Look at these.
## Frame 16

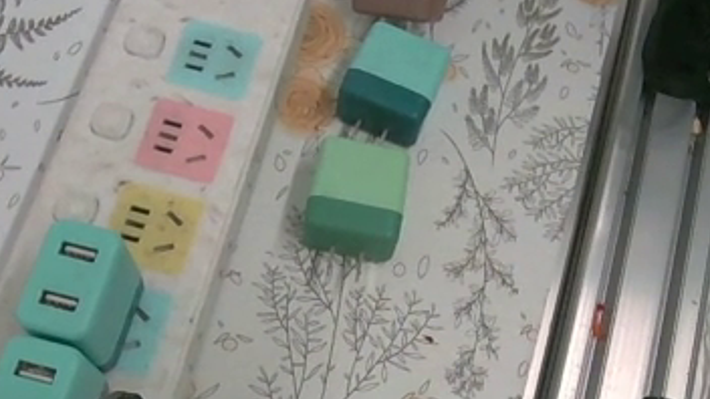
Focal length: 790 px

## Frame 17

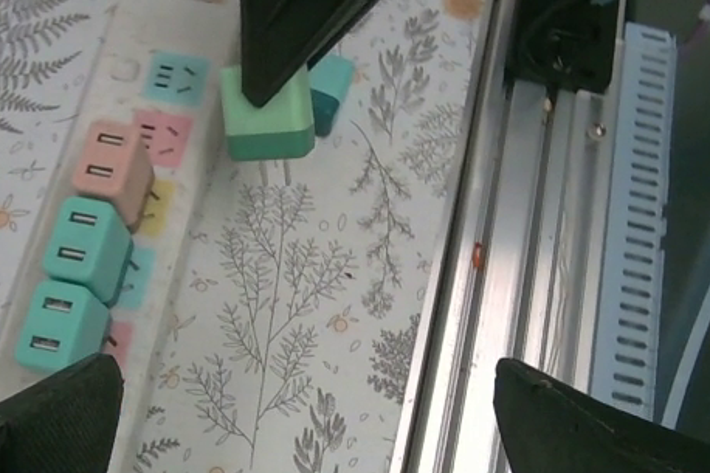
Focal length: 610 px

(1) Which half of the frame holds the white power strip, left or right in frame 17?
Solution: Left.
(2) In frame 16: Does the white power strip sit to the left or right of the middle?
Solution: Left.
